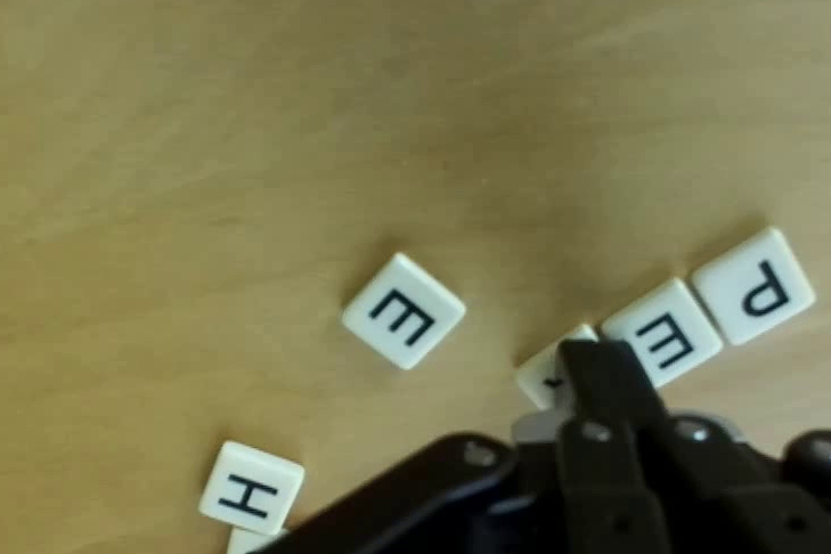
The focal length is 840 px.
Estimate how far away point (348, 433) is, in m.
0.183
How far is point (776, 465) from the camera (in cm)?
12.7
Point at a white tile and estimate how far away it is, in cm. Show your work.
Location: (751, 284)
Opposite edges: (710, 313), (798, 262)
Size in pixels = sqrt((798 - 710)^2 + (313 - 262)^2) = 102 px
Real size: about 1.9 cm
Depth = focal length * real size / size in pixels = 840 * 1.9 / 102 = 15.6 cm
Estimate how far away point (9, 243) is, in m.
0.162
